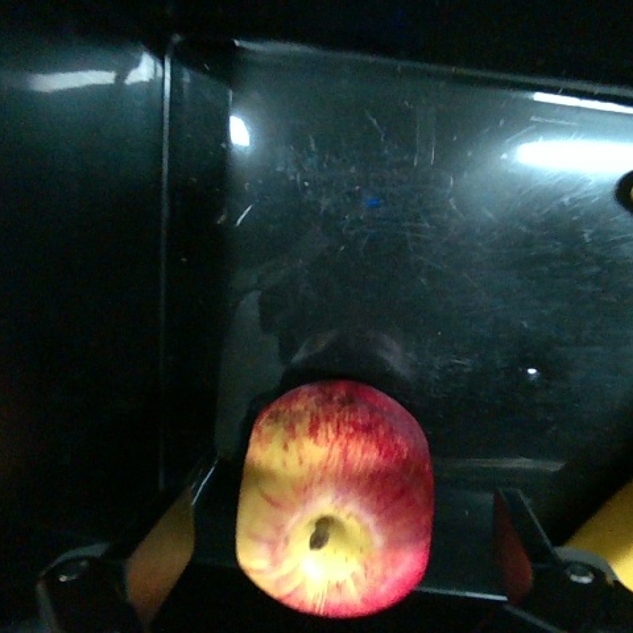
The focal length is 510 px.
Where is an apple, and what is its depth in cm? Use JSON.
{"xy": [336, 495], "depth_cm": 14.8}
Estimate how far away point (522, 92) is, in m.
0.17
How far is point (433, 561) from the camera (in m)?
0.23
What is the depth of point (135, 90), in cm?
16.1
